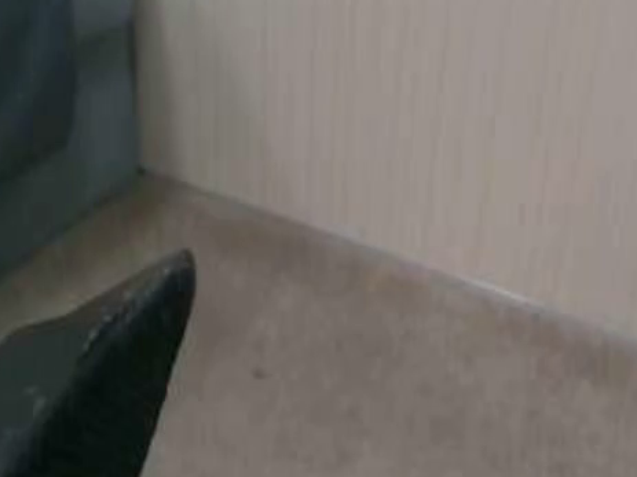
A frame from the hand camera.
depth check: pixel (33,19) vs pixel (189,55), which is farther
=> Pixel (189,55)
Between pixel (438,145) and pixel (446,435), which is further from where the shot was taken?
=> Pixel (438,145)
Could you check if pixel (438,272) is closer to the camera than 200 centimetres? True or false?
=> True
